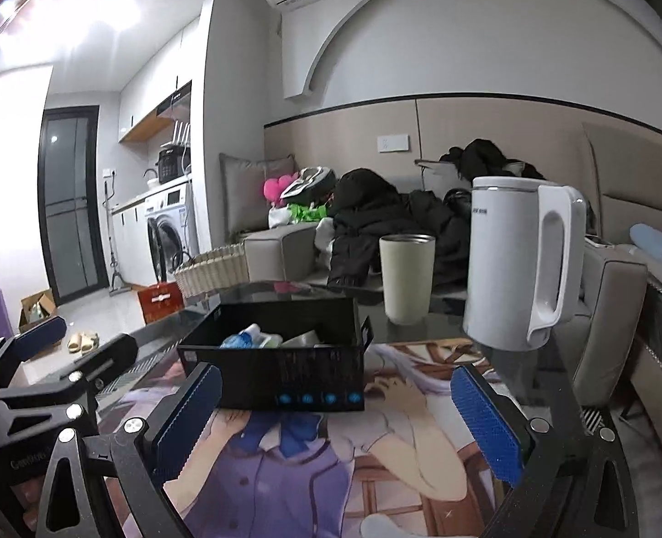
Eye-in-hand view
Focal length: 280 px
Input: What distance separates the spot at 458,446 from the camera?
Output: Approximately 7.0 inches.
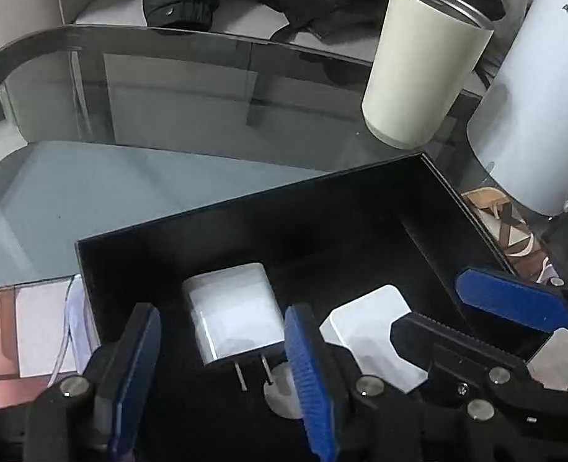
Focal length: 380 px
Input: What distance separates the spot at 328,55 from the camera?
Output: Approximately 15.8 inches.
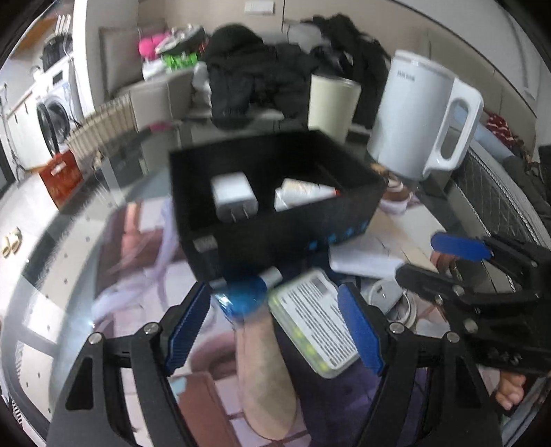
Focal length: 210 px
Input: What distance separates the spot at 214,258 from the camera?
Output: Approximately 5.4 inches.
